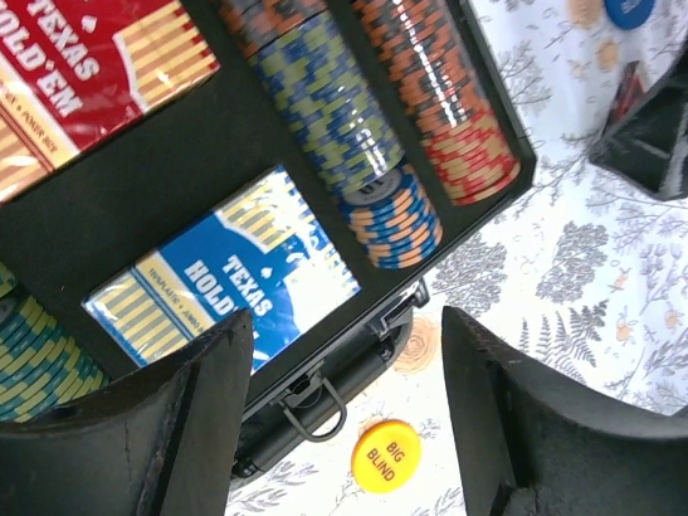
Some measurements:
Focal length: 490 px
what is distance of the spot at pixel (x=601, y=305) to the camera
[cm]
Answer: 37.1
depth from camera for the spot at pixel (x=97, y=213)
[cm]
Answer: 18.2
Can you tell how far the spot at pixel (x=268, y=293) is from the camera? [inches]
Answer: 8.0
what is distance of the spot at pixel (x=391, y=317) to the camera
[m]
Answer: 0.246
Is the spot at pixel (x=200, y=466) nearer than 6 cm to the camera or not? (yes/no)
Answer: no
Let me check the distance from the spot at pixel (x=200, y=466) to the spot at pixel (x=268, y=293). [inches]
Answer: 4.3
